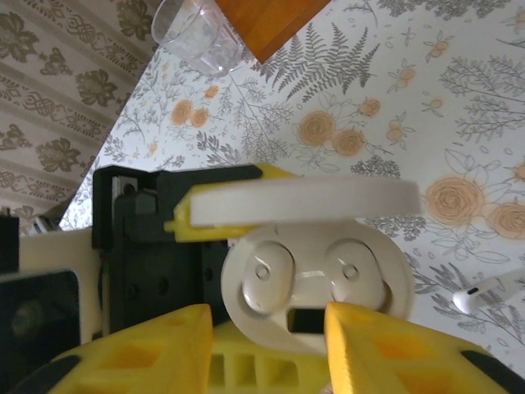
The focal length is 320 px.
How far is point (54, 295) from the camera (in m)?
0.088
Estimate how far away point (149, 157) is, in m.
0.470
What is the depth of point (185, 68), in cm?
48.2
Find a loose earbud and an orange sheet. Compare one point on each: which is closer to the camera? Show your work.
Loose earbud: at (465, 302), depth ≈ 22.3 cm
Orange sheet: at (271, 20), depth ≈ 39.0 cm
Comparison: 22.3 < 39.0
Closer: loose earbud
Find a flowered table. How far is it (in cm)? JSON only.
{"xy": [459, 107], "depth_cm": 27.0}
